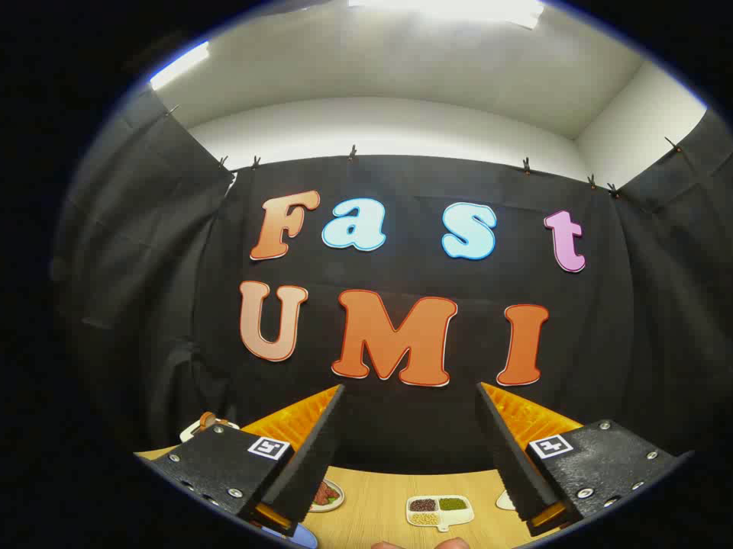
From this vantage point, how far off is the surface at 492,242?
78.9 cm
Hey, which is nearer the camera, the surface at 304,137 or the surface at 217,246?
The surface at 217,246
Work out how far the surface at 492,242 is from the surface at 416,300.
36.1 cm
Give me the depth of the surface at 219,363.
86.4 cm
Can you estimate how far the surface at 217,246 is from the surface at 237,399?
76.7 cm
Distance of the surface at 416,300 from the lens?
75.8 cm
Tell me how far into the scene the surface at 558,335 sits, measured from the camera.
62.6 cm
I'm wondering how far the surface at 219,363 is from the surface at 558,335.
130.5 cm
